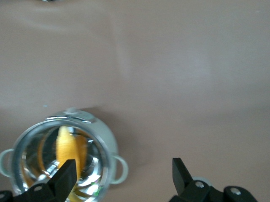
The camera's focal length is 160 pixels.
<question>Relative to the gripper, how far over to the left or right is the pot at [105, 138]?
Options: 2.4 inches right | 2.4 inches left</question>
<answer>2.4 inches left</answer>
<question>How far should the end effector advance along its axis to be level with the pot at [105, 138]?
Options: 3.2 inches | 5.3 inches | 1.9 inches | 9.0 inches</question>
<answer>9.0 inches</answer>
